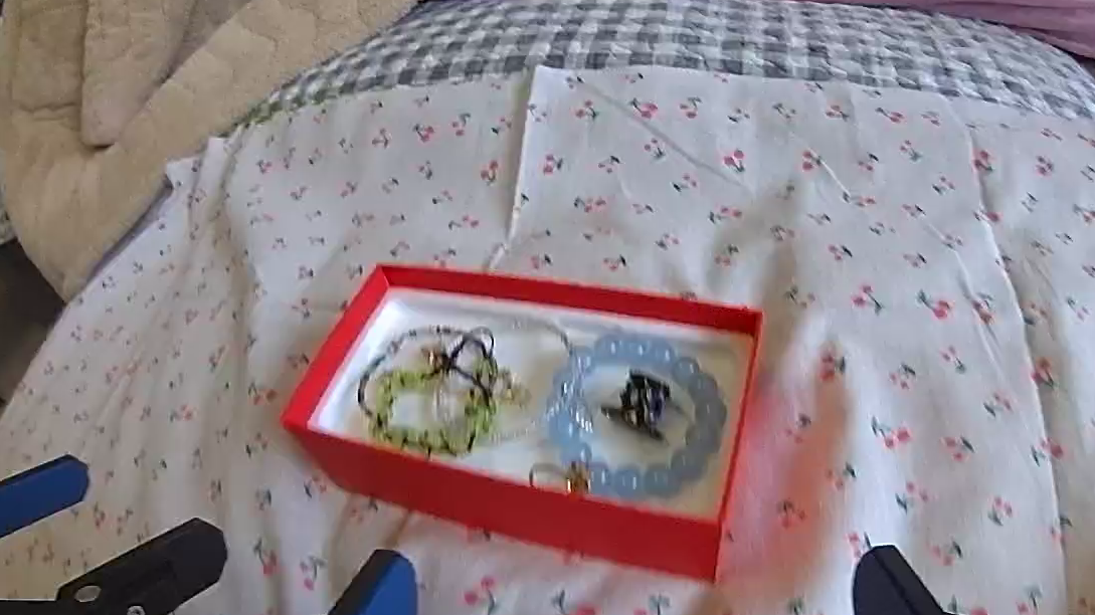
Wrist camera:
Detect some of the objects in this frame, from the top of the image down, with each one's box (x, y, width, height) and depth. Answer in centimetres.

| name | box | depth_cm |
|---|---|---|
| red jewelry box | [282, 266, 480, 314] | 20.4 |
| blue bead bracelet | [544, 332, 183, 167] | 22.9 |
| black hair claw clip | [601, 371, 81, 71] | 22.4 |

